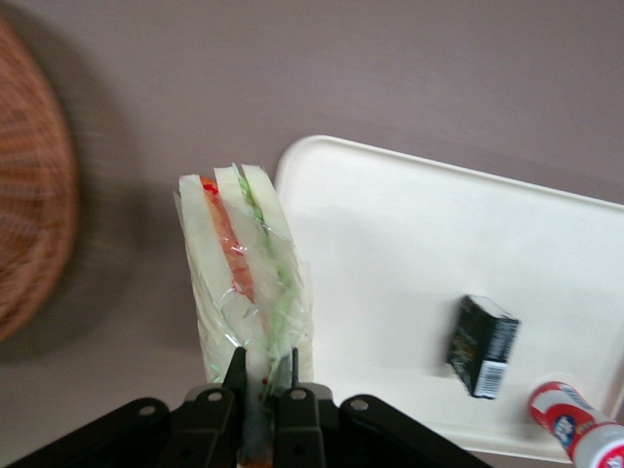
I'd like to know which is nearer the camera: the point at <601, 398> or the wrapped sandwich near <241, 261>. The wrapped sandwich near <241, 261>.
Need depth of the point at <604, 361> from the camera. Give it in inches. 14.8 in.
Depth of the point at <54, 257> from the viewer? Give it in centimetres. 26.2 cm.
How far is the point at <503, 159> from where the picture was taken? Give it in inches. 12.9 in.
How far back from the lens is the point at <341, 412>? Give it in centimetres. 10.9 cm.
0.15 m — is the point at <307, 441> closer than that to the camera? Yes.
